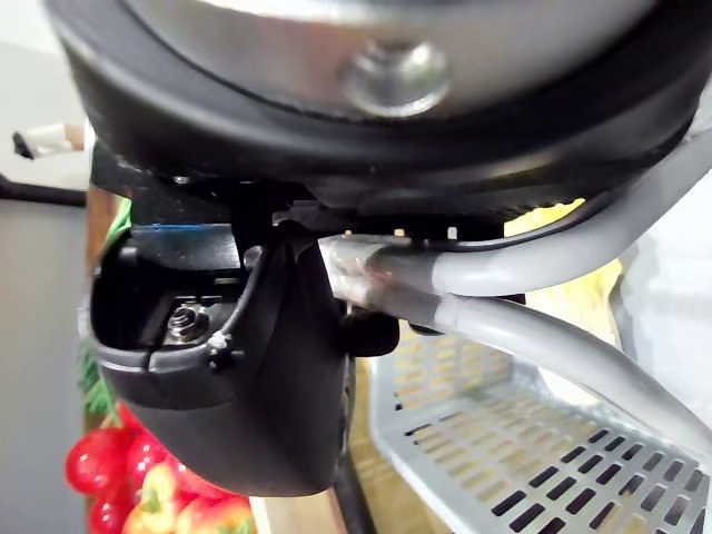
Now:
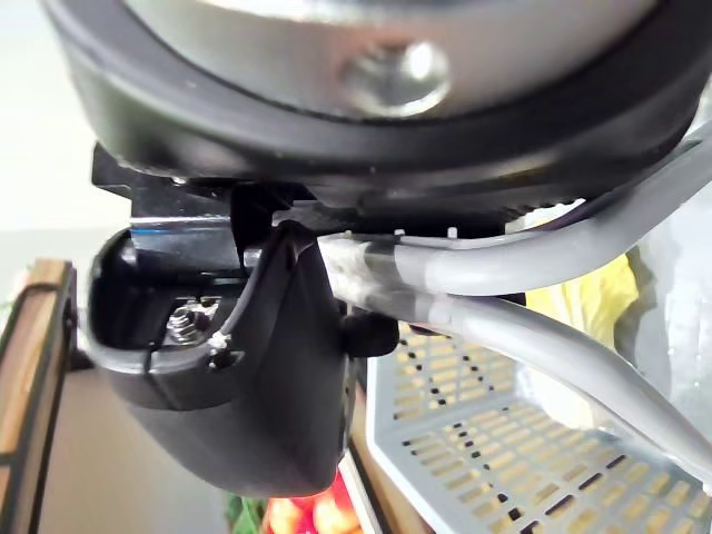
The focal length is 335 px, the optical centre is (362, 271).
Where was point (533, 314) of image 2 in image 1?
on the gripper
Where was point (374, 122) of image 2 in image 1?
moved
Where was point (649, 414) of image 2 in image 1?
moved
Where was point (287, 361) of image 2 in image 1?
on the gripper
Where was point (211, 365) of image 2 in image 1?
on the gripper
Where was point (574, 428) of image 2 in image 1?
[480, 346]
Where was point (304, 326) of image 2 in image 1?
on the gripper
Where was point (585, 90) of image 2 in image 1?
on the gripper
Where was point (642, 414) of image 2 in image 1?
moved
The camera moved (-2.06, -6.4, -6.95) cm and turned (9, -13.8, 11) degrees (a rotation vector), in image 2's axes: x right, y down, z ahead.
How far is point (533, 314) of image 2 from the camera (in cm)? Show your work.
Same point in image 1: it moves with the camera, so can't triangulate
Depth by eye ≈ 7.2 cm
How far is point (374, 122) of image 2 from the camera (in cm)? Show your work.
Same point in image 1: it moved, so can't triangulate
Depth by eye ≈ 4.7 cm
